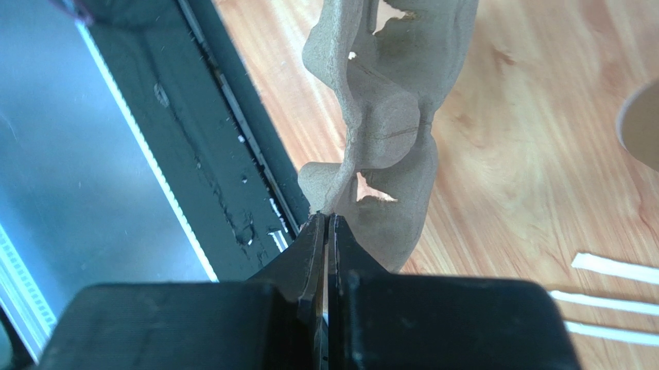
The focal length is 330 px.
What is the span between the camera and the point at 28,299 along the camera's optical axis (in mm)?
541

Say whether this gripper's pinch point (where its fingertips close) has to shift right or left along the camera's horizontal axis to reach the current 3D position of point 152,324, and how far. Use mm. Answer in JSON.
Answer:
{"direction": "left", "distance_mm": 16}

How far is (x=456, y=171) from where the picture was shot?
289 mm

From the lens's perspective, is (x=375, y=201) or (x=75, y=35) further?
(x=75, y=35)

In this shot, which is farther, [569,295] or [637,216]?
[569,295]

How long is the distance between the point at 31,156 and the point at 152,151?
0.22 metres

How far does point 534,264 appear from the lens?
0.29 meters

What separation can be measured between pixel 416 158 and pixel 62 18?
0.44 metres

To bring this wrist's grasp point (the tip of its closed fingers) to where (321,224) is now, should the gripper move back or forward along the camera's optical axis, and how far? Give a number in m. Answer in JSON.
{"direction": "back", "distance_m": 0.022}

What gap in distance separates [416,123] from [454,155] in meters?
0.14

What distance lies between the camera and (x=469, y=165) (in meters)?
0.28

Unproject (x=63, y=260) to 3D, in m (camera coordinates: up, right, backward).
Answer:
(-0.114, -0.389, -0.488)

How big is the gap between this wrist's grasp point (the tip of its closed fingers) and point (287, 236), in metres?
0.21

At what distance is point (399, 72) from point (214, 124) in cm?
23.7

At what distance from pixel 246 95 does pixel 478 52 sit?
0.22 metres

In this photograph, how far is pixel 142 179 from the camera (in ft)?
1.31

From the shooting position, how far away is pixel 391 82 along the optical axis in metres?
0.16

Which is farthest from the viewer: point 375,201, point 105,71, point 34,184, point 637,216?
point 34,184

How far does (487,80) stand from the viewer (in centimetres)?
26.4

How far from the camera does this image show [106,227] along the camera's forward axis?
1.445 feet

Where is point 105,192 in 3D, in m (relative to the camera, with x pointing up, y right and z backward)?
(-0.012, -0.284, -0.426)

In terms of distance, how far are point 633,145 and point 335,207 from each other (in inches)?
9.75

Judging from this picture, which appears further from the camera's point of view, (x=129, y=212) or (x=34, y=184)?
(x=34, y=184)

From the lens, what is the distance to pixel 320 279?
0.307 ft

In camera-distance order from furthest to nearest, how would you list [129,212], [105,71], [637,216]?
[129,212]
[105,71]
[637,216]

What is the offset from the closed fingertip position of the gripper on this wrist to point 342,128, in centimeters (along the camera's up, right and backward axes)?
(6.9, 1.7, -16.2)

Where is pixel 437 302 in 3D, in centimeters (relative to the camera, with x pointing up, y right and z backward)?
(-1.2, 1.1, -3.3)
